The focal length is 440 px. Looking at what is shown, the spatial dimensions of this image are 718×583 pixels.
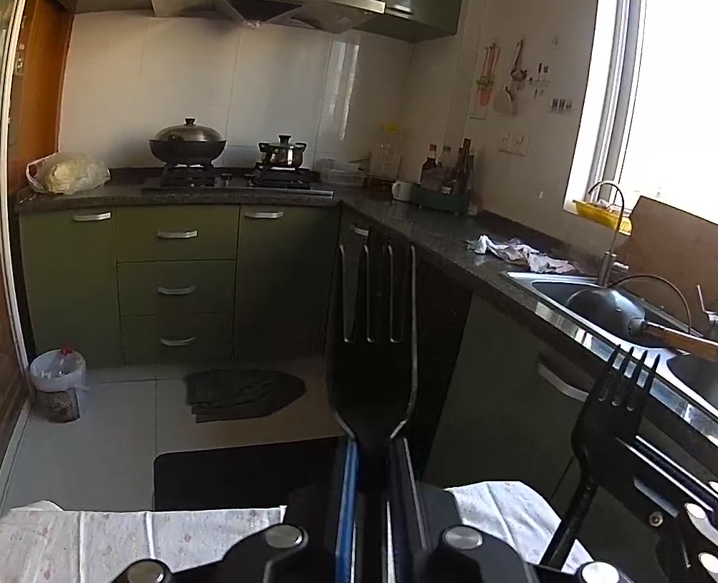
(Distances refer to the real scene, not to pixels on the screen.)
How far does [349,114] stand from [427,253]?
1335 millimetres

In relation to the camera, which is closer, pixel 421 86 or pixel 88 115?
pixel 88 115

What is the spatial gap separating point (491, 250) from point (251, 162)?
1353mm

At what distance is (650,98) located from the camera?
115.6cm

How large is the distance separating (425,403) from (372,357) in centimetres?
107.8

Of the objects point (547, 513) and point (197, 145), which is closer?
point (547, 513)

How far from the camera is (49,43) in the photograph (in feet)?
4.28

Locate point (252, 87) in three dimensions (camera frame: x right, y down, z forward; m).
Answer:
(-0.508, -0.991, 1.921)

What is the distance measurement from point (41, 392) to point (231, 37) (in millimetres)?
1735

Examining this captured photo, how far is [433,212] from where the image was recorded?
1717 millimetres

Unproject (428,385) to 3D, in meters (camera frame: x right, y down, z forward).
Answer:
(0.184, 0.248, 1.142)

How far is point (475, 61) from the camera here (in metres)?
1.75

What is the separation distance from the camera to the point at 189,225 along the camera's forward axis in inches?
60.35

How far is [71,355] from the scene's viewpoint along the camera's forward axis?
144.5 centimetres

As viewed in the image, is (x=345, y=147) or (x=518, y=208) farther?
(x=345, y=147)

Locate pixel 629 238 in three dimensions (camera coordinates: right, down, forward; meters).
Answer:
(0.774, -0.176, 1.094)

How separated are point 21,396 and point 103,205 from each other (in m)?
0.79

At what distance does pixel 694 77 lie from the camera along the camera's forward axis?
966 millimetres

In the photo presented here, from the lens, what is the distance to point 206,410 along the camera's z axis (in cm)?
160.0

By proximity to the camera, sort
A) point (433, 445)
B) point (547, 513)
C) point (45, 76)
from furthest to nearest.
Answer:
point (45, 76) → point (433, 445) → point (547, 513)

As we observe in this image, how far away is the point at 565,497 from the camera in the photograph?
673mm

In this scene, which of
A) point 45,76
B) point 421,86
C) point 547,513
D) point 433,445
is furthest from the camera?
point 421,86

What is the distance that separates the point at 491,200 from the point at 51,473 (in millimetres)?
1939
